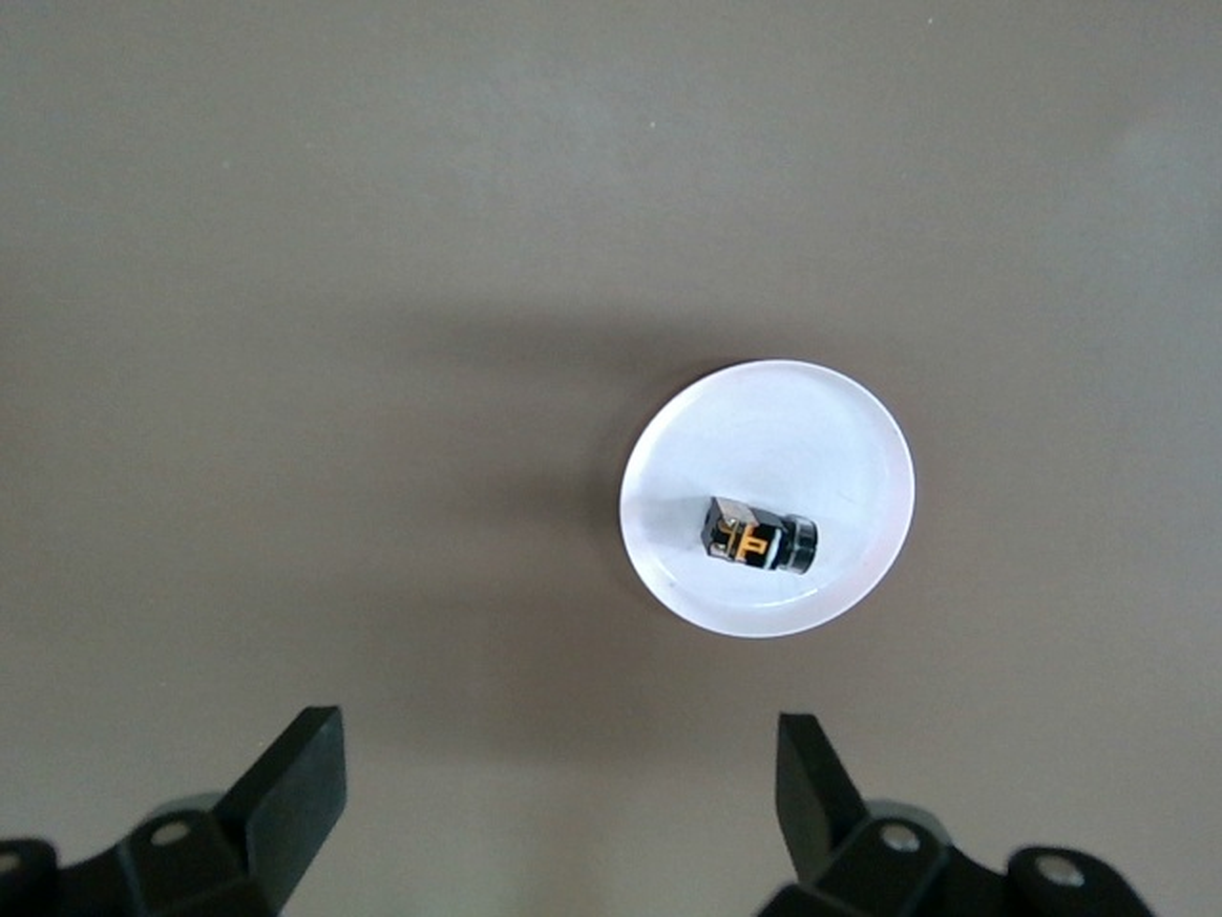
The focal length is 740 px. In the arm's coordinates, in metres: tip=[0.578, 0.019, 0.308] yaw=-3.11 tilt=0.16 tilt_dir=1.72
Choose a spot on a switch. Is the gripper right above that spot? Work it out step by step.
Switch: pixel (755, 543)
Where the gripper would land: (582, 423)
Error right in the picture ≈ 0.104 m
Error up in the picture ≈ -0.069 m
Picture right, in the arm's axes = (cos(yaw), sin(yaw)) = (cos(-3.11), sin(-3.11)) = (-1.000, -0.032)
Picture up, in the arm's axes = (-sin(yaw), cos(yaw)) = (0.032, -1.000)
Move = error right × picture right + error up × picture up = 0.104 × (-1.000, -0.032) + (-0.069) × (0.032, -1.000) = (-0.106, 0.066) m
New position = tip + move = (0.578, 0.019) + (-0.106, 0.066) = (0.472, 0.085) m
Distance to move = √((-0.106)² + 0.066²) = 0.125 m
Lined up (within 0.02 m)? 0.125 ≥ 0.02, so no
